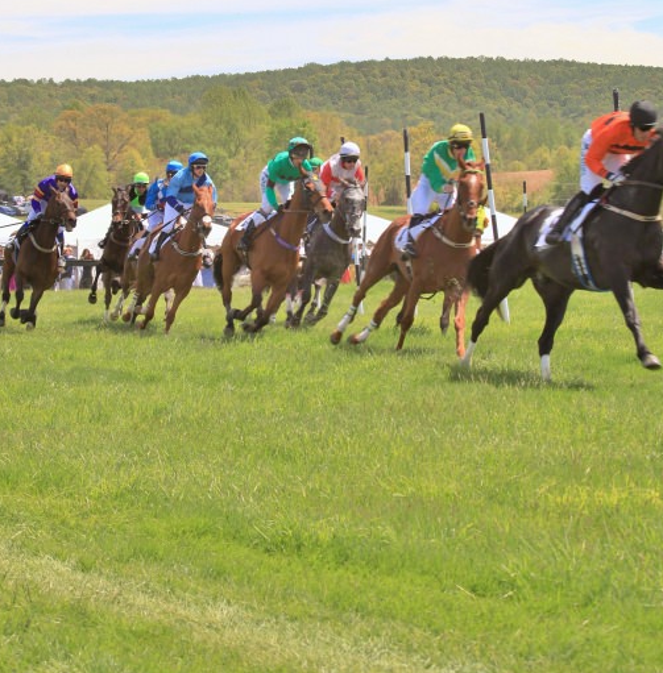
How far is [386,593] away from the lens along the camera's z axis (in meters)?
6.74

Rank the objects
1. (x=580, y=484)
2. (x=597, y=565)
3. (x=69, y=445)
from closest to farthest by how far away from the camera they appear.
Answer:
(x=597, y=565), (x=580, y=484), (x=69, y=445)

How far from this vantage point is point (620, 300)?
12.8m

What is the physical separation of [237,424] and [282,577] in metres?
4.27

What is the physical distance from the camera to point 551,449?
963 centimetres

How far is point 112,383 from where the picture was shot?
1407 centimetres

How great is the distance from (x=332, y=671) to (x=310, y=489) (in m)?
3.46

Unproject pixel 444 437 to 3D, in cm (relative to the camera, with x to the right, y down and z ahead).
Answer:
(91, 82, 1023)

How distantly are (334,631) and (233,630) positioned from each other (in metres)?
0.48

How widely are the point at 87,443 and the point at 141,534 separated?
2783 mm

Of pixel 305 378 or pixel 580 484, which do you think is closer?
pixel 580 484

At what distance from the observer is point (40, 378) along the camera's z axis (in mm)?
14523

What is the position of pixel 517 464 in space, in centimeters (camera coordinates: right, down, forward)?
(135, 93, 923)

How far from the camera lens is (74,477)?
31.2ft

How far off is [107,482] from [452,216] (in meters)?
8.23

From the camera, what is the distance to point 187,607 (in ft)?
21.2

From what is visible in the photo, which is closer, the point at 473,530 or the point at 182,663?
the point at 182,663

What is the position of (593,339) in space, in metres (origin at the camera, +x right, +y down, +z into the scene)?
(3.64, 0.04, 17.73)

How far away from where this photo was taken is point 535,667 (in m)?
5.49

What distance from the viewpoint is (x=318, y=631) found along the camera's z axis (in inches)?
239

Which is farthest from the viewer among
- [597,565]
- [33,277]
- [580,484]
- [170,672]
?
[33,277]

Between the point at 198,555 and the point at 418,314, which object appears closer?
the point at 198,555

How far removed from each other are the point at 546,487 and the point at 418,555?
4.97 ft
